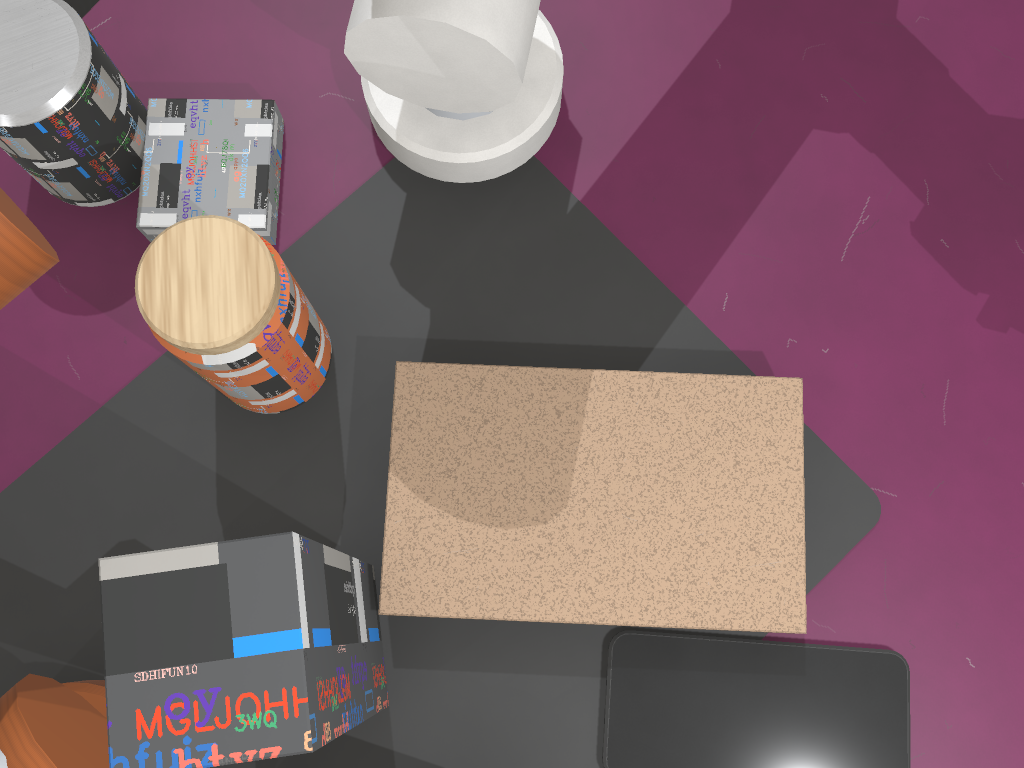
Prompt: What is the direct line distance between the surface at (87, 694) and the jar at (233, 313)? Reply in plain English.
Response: Straight-line distance, the surface at (87, 694) to the jar at (233, 313): 0.213 m.

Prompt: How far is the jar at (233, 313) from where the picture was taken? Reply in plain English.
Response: From the look of it, the jar at (233, 313) is 0.462 m from the camera.

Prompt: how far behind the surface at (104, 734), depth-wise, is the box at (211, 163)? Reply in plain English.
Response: The range offset of the box at (211, 163) beyond the surface at (104, 734) is 0.107 m.

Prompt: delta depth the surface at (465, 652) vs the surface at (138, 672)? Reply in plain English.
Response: Relative to the surface at (138, 672), the surface at (465, 652) is further back by 0.207 m.

